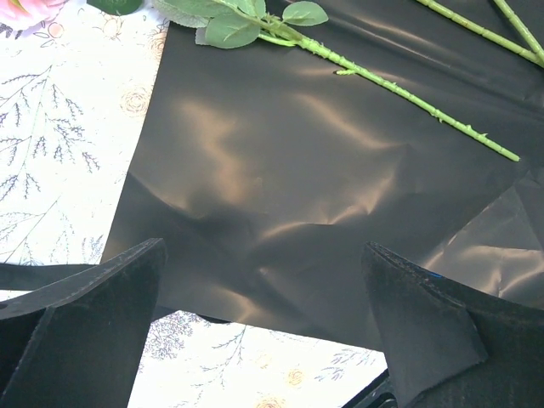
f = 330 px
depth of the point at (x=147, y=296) Approximately 12.9 cm.
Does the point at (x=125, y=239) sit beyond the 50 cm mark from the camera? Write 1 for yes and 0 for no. 0
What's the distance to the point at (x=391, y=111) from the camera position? About 27.3 cm from the camera.
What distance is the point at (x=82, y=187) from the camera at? Roughly 26.1 cm from the viewpoint.
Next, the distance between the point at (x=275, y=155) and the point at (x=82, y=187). About 15.5 cm.
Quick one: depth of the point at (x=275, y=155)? About 27.1 cm from the camera.
